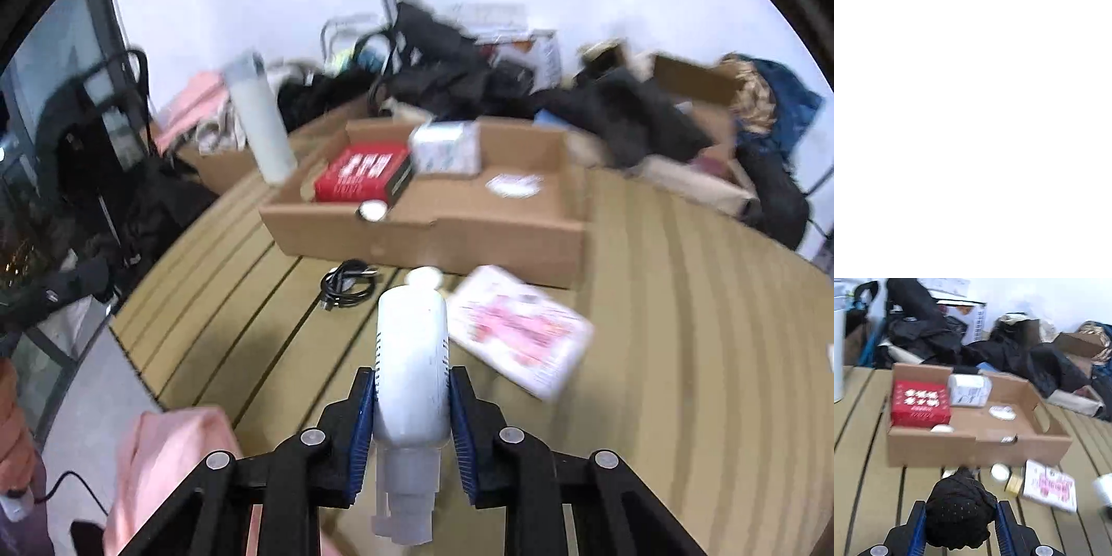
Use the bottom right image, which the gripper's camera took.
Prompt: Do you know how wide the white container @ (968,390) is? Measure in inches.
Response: 3.4 in

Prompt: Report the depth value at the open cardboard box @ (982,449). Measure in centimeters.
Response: 35.1 cm

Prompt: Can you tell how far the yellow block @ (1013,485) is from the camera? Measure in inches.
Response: 14.2 in

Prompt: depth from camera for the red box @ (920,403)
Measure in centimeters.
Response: 41.9 cm

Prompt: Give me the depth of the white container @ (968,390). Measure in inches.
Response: 18.2 in

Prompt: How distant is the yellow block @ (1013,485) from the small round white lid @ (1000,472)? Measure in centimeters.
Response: 3.2 cm

